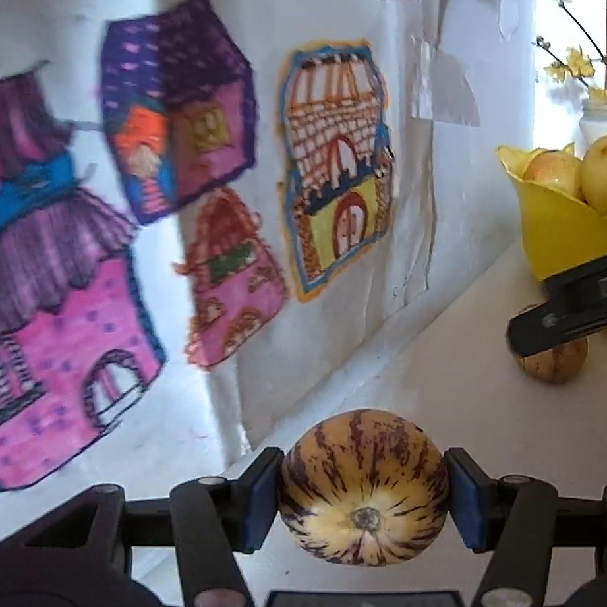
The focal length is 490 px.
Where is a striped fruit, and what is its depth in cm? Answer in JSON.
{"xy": [364, 483], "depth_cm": 12.3}
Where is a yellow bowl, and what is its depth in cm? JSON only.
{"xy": [565, 233], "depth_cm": 28.6}
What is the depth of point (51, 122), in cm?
9.8
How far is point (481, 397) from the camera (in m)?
0.269
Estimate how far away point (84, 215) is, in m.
0.115
